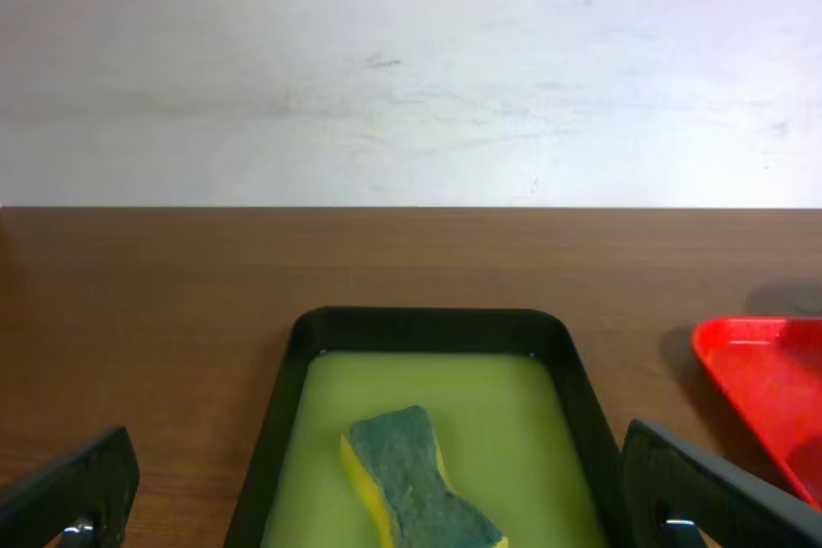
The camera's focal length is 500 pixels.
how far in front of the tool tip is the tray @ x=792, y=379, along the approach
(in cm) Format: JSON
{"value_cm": 20.6}

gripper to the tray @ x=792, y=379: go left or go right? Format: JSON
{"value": "right"}

